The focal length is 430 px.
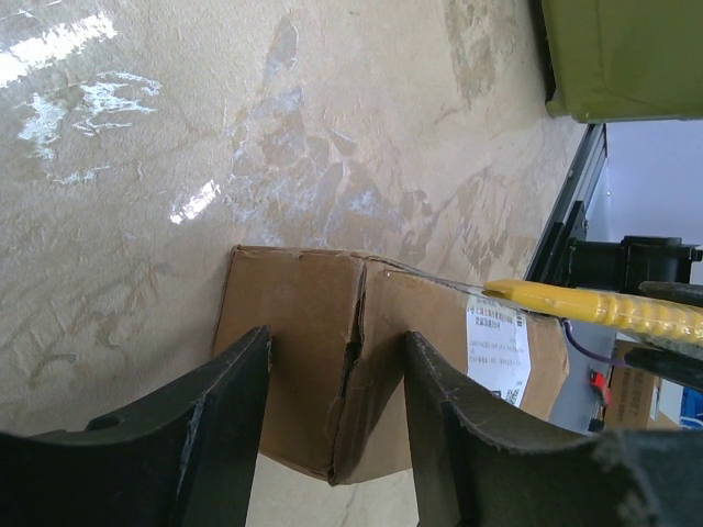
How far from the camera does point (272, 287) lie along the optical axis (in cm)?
15.3

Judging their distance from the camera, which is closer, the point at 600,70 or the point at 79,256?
the point at 79,256

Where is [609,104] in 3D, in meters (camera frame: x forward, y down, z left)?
(0.438, -0.168, -0.259)

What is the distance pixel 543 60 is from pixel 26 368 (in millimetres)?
514

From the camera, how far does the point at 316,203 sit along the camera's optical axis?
211 millimetres

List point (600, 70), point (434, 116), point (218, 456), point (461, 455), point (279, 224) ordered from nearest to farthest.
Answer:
point (461, 455) < point (218, 456) < point (279, 224) < point (434, 116) < point (600, 70)

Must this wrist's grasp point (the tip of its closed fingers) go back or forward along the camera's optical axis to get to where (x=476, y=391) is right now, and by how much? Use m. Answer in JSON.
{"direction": "back", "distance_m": 0.058}

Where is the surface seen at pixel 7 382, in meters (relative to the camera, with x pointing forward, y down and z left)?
(0.121, 0.033, 0.100)

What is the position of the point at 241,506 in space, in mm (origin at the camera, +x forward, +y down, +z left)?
(106, 60, 29)

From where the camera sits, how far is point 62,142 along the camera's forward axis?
125 mm

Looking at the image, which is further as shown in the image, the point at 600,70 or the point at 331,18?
the point at 600,70

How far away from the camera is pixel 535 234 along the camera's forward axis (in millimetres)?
497

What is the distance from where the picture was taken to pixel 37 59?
11.9 centimetres

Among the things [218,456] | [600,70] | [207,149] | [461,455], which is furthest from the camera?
[600,70]

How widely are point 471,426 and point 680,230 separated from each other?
35.93 inches

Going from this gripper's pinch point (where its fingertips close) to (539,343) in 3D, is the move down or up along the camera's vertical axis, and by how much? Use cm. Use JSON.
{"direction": "down", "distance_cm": 2.2}

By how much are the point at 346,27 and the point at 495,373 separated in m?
0.188

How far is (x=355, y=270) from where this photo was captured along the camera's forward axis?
0.133 meters

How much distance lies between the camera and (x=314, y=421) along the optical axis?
0.431 feet

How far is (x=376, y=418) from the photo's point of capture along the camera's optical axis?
0.458 ft

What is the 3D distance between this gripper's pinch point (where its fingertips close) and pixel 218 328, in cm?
5.4

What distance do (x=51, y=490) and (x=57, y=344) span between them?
0.104m

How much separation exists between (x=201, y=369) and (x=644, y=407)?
1.297 m

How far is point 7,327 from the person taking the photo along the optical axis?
4.71 inches

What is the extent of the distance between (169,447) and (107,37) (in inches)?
5.08

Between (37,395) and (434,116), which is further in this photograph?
(434,116)

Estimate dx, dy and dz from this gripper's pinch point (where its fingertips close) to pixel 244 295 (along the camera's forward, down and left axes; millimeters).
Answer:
(14, -13, 35)
